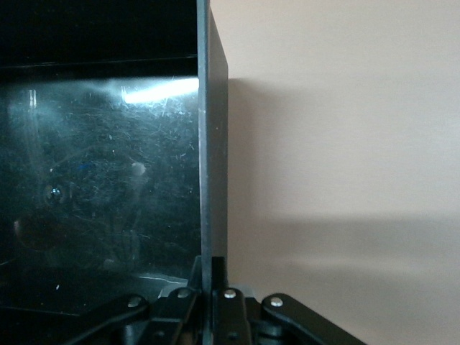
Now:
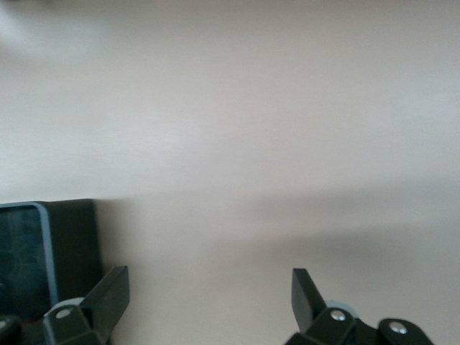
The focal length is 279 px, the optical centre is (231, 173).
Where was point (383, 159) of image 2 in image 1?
out of view
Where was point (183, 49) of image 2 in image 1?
out of view
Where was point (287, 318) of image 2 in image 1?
out of view
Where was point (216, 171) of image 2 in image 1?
[369, 91]
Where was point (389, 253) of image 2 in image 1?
out of view
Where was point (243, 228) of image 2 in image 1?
[405, 181]
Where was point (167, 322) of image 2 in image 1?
hidden
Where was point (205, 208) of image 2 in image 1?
[345, 146]
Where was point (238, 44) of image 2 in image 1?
out of view
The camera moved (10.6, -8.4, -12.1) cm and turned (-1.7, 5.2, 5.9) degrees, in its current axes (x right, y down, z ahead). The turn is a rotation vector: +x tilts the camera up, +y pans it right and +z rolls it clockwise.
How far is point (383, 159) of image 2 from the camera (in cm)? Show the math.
Same point in image 1: out of view, so can't triangulate
Depth by eye ≈ 34.2 cm
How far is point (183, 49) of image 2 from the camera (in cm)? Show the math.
Same point in image 1: out of view, so can't triangulate
Depth by eye ≈ 36.5 cm
